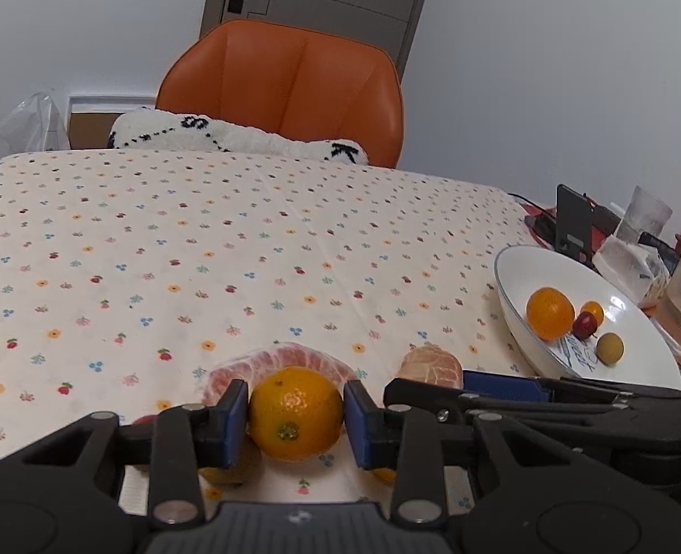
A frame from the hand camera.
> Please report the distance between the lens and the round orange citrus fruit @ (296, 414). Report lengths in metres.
0.134 metres
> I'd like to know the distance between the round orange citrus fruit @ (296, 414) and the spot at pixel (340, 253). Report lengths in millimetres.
216 millimetres
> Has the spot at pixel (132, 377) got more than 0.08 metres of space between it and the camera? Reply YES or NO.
YES
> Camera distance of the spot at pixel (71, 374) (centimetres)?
17.2 centimetres
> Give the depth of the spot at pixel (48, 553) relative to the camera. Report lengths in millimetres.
38 millimetres
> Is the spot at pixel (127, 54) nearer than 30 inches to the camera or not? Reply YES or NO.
NO
